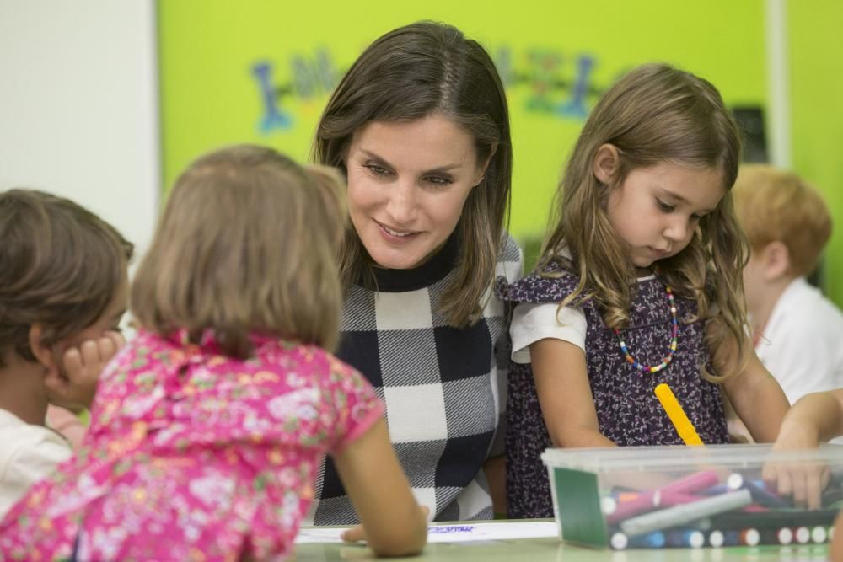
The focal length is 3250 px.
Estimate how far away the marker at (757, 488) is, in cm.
331.0
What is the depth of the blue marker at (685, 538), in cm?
329.3
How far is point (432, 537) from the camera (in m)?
3.438
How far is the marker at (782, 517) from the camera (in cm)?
331.1
